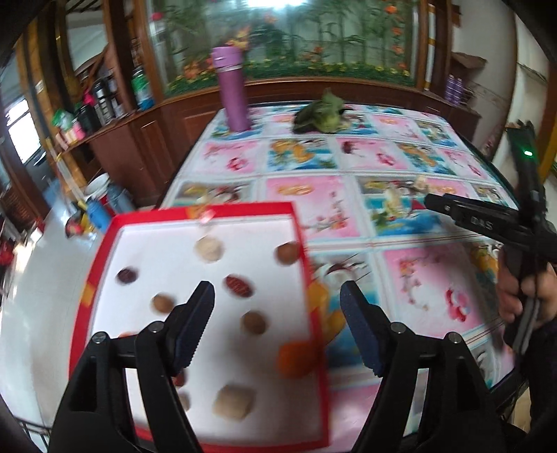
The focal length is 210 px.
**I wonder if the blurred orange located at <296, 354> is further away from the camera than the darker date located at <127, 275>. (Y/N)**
N.

